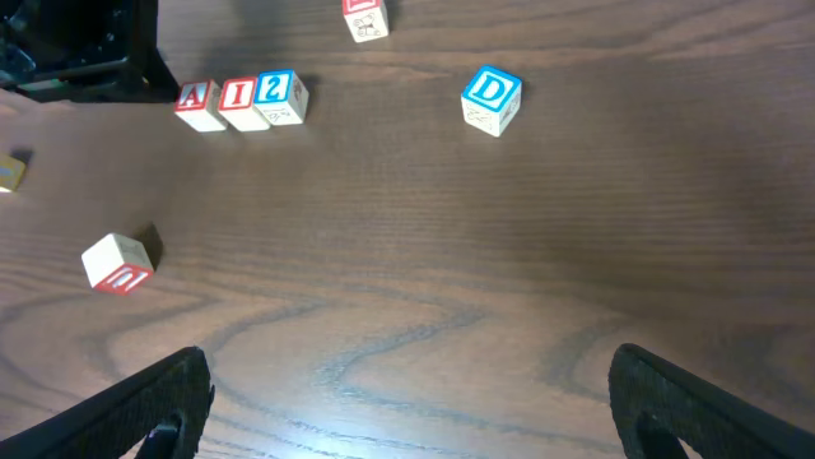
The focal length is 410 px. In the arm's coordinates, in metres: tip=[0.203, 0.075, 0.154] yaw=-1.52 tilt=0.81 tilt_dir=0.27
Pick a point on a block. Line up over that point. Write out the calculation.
Block: pixel (490, 96)
Going straight down, the gripper lands at: (467, 381)
Gap right in the picture ≈ 0.027 m
Gap up in the picture ≈ 0.176 m
Picture right, in the arm's axes = (cos(yaw), sin(yaw)) = (cos(-1.52), sin(-1.52)) = (0.051, -0.999)
Picture up, in the arm's axes = (-sin(yaw), cos(yaw)) = (0.999, 0.051)
Move = gap right * picture right + gap up * picture up = 0.027 * (0.051, -0.999) + 0.176 * (0.999, 0.051) = (0.177, -0.018) m
New position = tip + move = (0.203, 0.075) + (0.177, -0.018) = (0.380, 0.057) m
Distance to move = sqrt(0.177^2 + (-0.018)^2) = 0.178 m
Lined up before the move (within 0.02 m)? 0.178 >= 0.02, so no
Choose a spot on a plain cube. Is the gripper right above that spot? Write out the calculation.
Plain cube: pixel (366, 27)
Going straight down, the gripper lands at: (467, 381)
Gap right in the picture ≈ -0.067 m
Gap up in the picture ≈ 0.271 m
Picture right, in the arm's axes = (cos(yaw), sin(yaw)) = (cos(-1.52), sin(-1.52)) = (0.051, -0.999)
Picture up, in the arm's axes = (-sin(yaw), cos(yaw)) = (0.999, 0.051)
Move = gap right * picture right + gap up * picture up = -0.067 * (0.051, -0.999) + 0.271 * (0.999, 0.051) = (0.267, 0.081) m
New position = tip + move = (0.203, 0.075) + (0.267, 0.081) = (0.470, 0.156) m
Distance to move = sqrt(0.267^2 + 0.081^2) = 0.279 m
Lined up (within 0.02 m)? 0.279 >= 0.02, so no
